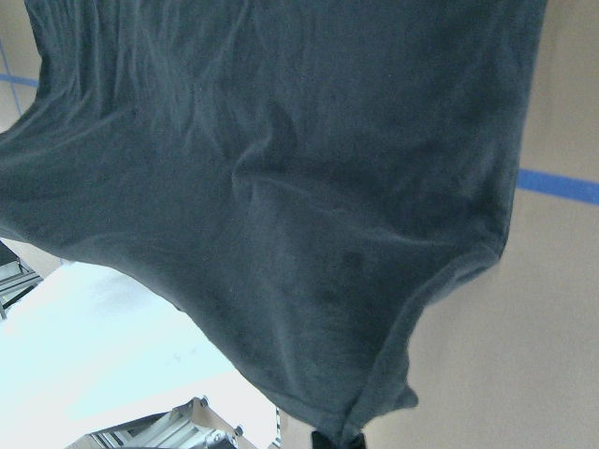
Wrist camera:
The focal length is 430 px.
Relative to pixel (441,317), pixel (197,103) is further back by 4.5 cm.
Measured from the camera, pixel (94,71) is 41.4 cm away.
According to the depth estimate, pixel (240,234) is 26.2 cm from the camera.
